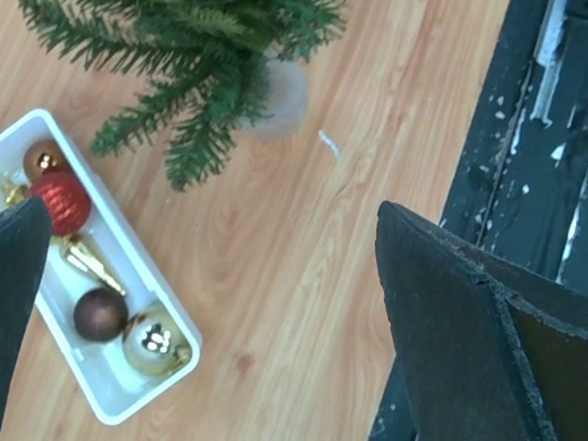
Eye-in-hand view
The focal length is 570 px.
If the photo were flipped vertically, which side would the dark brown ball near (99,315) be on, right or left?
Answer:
Left.
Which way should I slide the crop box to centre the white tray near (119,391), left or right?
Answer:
Left.
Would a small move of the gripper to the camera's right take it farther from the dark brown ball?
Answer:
Yes.
